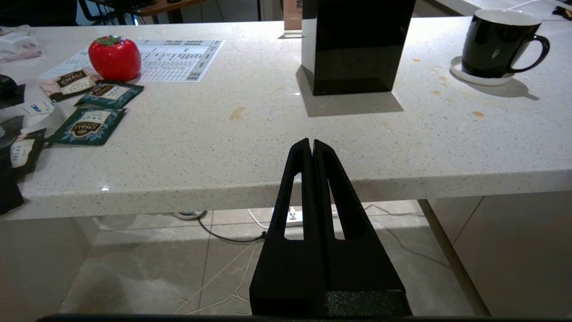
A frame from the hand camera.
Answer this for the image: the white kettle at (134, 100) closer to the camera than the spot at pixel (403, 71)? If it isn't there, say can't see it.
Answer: can't see it
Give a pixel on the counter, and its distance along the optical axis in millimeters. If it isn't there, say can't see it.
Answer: (277, 134), 407 millimetres
